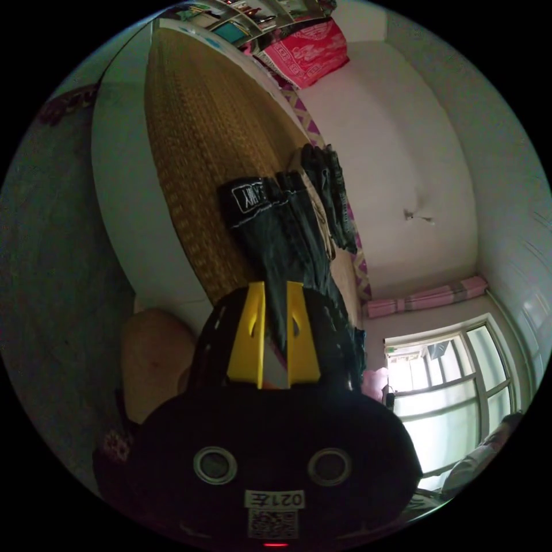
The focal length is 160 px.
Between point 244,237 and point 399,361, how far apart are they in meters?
2.410

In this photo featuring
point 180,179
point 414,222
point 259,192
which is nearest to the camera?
point 180,179

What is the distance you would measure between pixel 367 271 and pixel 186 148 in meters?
2.437

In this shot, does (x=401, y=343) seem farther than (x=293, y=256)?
Yes

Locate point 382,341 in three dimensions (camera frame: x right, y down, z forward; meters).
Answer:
(1.283, 0.752, 1.709)

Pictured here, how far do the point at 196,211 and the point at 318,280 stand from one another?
327 millimetres

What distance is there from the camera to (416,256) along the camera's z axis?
174.7 cm

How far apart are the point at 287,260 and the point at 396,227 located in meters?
2.187

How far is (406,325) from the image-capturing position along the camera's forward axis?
1688 mm

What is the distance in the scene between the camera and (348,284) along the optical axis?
3.840 ft

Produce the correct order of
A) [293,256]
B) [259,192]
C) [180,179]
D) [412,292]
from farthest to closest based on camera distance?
[412,292] > [293,256] > [259,192] > [180,179]

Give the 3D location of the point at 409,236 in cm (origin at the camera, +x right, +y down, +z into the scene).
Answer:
(170.2, -58.4, 167.8)

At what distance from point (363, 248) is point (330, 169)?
6.273 feet

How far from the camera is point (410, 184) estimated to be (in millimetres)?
1366

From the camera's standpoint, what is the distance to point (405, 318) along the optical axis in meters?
1.767

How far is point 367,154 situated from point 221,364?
2303 millimetres

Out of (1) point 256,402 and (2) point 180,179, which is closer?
(1) point 256,402

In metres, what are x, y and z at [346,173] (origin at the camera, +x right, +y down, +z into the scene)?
(0.825, -1.305, 1.639)

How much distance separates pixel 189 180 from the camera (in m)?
0.140

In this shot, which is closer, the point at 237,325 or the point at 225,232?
the point at 237,325

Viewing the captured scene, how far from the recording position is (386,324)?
6.107 ft

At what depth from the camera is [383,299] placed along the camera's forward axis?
6.770 feet

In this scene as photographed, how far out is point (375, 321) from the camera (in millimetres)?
1992
